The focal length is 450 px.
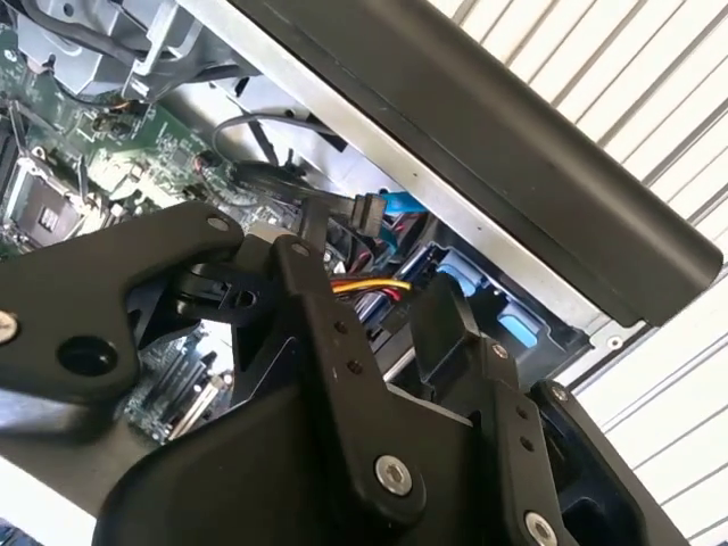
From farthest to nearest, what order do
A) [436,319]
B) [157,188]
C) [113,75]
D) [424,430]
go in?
[157,188] → [113,75] → [436,319] → [424,430]

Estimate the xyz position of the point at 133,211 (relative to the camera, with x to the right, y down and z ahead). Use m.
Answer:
(-0.182, -0.048, 0.354)

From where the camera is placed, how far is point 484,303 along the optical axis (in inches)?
6.98

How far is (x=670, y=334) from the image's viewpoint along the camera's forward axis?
323mm

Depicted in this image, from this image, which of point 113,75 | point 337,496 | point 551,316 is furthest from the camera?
point 113,75

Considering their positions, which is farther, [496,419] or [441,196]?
[441,196]

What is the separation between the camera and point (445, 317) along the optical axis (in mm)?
131

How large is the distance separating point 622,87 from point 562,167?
0.626 ft

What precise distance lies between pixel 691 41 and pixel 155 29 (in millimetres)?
294

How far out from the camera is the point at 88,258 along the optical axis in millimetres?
77

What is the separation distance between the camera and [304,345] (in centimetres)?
8.5

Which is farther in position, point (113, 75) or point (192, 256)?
point (113, 75)

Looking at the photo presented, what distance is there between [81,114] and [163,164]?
74 millimetres

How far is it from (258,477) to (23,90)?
1.352 ft

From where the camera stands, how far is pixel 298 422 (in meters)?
0.073

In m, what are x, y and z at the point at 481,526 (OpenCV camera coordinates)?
(0.019, 0.040, 0.070)

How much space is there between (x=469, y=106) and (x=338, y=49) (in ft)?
0.148

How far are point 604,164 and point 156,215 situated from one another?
13.2 centimetres

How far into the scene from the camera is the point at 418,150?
14.7 centimetres

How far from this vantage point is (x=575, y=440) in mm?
98

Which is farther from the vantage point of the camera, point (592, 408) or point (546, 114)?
point (592, 408)

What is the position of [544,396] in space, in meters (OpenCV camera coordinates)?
(0.044, 0.030, 0.109)

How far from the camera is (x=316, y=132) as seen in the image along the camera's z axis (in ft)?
0.734
